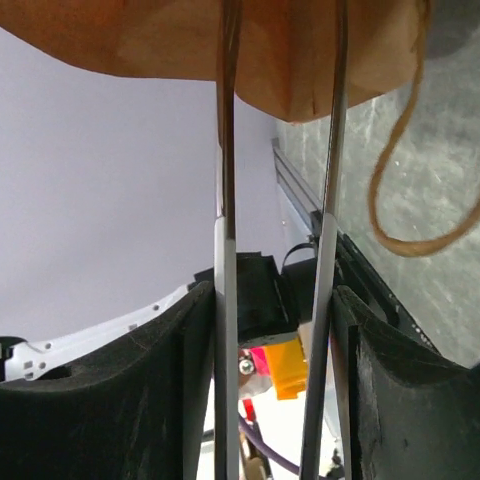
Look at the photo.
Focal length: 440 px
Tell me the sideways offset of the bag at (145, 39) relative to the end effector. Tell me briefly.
6.3cm left, approximately.
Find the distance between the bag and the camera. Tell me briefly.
Around 19.9cm.
